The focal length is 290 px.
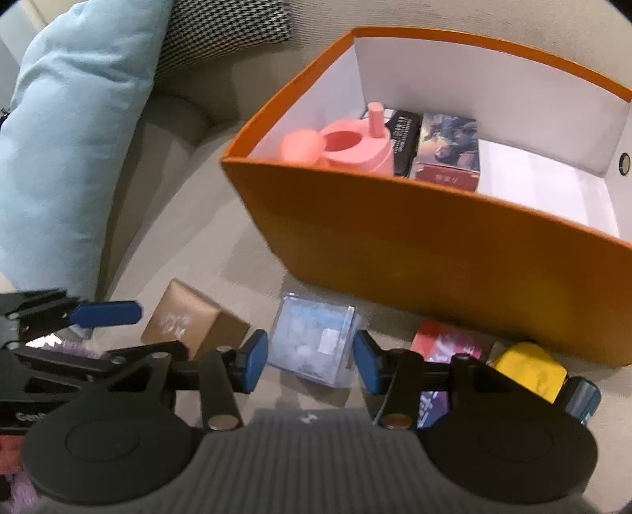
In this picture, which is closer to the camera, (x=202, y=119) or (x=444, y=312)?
(x=444, y=312)

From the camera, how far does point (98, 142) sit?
22.1 centimetres

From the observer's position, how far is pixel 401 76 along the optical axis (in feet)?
0.77

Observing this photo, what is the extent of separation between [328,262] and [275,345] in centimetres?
6.6

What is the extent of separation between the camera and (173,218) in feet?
1.05

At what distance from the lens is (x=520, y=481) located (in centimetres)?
3.5

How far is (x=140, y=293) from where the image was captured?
0.27 m

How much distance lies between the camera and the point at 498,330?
0.528ft

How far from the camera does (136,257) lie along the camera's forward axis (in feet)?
1.01

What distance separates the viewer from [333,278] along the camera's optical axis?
197 mm

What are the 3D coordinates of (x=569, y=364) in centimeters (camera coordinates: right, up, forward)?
(16.5, -6.7, 14.1)

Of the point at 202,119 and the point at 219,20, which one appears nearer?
the point at 219,20

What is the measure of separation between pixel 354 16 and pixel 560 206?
9.78 inches

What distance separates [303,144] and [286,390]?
0.16m

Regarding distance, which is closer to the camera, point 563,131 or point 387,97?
point 563,131

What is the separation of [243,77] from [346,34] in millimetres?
159

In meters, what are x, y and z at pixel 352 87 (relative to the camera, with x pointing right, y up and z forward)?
(0.027, 0.166, 0.245)
